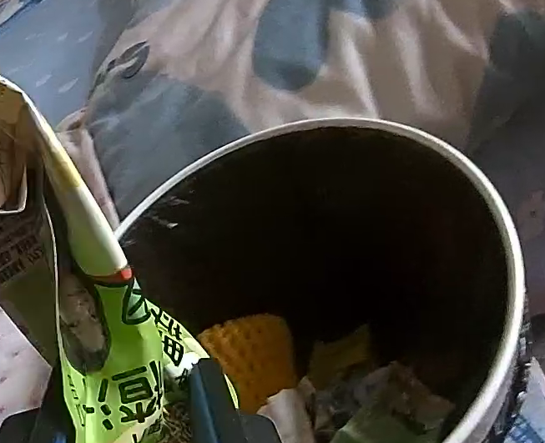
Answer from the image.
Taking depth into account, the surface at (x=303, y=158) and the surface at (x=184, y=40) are 0.178 m apart.
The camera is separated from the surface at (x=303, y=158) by 0.272 m.
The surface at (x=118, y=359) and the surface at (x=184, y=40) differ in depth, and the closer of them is the surface at (x=118, y=359).
